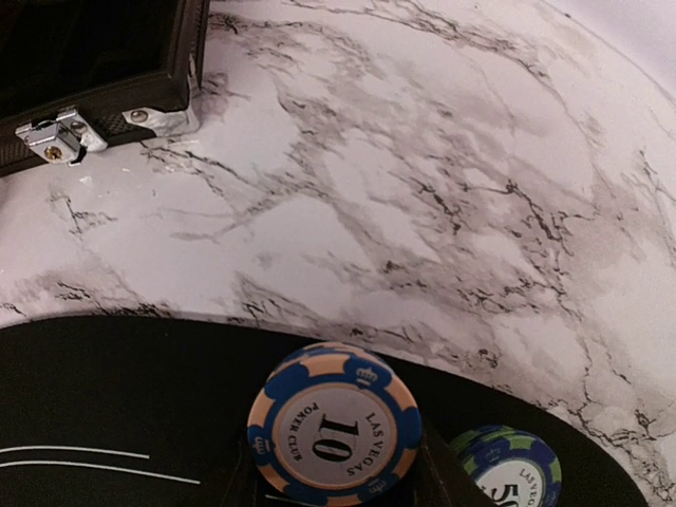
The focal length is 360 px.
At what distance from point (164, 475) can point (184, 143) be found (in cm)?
11.0

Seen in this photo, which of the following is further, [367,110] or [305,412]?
[367,110]

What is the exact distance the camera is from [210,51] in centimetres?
12.7

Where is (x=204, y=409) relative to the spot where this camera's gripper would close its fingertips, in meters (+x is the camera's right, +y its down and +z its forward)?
(-0.038, -0.005, 0.003)

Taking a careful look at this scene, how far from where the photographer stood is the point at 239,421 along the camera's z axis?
96 mm

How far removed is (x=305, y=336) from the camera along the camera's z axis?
10.4cm

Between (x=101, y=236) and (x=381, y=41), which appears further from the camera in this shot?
(x=381, y=41)

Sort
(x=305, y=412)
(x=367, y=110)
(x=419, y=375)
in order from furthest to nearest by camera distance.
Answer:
(x=367, y=110) > (x=419, y=375) > (x=305, y=412)

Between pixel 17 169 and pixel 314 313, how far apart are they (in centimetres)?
13.3

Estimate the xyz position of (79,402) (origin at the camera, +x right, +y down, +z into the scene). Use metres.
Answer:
(-0.082, 0.050, 0.093)

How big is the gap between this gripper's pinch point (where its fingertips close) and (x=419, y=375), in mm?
31

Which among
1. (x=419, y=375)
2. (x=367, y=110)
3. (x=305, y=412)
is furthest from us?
(x=367, y=110)

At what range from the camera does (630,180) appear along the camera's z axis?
12.5cm

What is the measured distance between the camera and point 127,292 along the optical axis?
10.5 cm

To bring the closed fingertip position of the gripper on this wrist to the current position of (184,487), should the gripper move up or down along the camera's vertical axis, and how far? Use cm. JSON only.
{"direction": "down", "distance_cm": 2.1}

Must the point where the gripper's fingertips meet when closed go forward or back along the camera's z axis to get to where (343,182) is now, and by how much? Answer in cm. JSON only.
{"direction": "forward", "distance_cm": 2.3}

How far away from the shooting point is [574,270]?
11.4 centimetres

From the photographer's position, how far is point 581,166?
0.124m

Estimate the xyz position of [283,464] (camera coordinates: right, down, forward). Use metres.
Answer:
(-0.010, 0.049, 0.074)

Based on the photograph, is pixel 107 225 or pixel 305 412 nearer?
pixel 305 412

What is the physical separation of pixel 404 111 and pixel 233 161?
6.3 cm

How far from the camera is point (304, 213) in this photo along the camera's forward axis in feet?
0.371

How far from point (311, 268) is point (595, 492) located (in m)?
0.140

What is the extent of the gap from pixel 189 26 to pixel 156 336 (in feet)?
0.323

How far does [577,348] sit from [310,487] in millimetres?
102

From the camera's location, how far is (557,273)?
0.113 meters

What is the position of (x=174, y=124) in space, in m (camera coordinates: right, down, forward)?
(-0.052, -0.043, 0.110)
